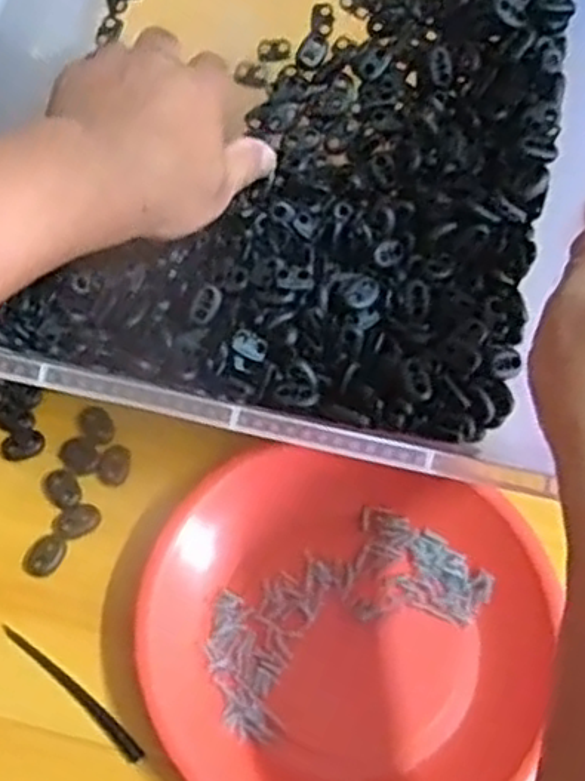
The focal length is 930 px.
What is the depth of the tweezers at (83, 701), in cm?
42.7
